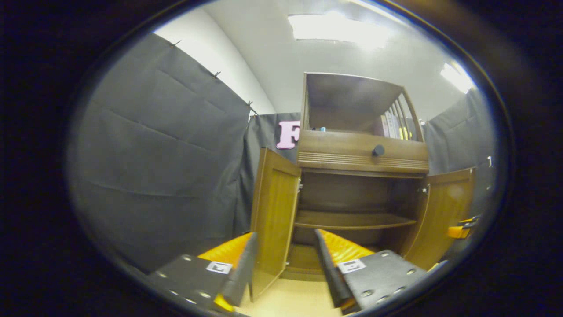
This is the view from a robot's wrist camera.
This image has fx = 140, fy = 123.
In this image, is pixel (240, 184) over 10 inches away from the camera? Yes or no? Yes.
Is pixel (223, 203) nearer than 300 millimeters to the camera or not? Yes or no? No.
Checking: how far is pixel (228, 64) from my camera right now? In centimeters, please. Somewhere near 77.4 centimeters.
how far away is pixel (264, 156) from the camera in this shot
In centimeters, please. That's 15.9 centimeters.
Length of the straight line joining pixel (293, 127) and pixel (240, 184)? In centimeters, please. ~43.4 centimeters
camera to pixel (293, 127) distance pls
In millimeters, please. 721 millimeters from the camera.
